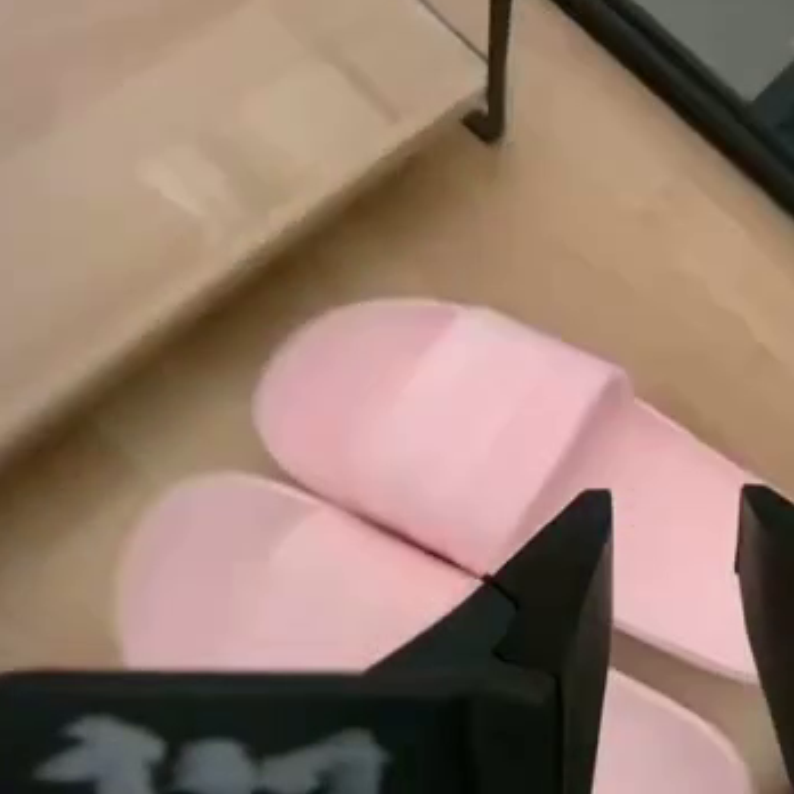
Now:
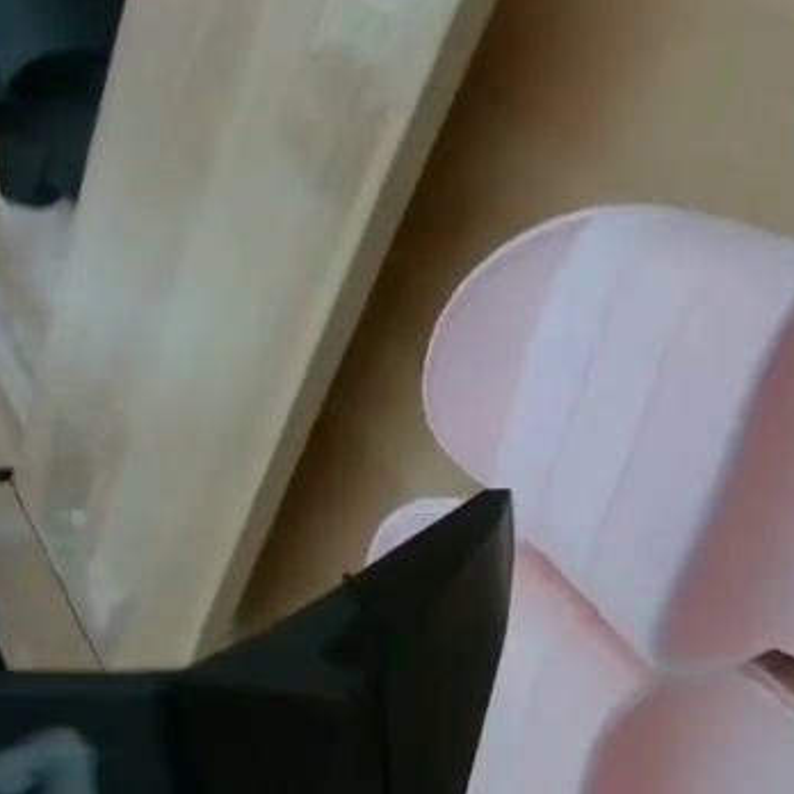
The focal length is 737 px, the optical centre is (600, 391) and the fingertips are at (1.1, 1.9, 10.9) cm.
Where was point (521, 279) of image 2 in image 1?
[402, 330]
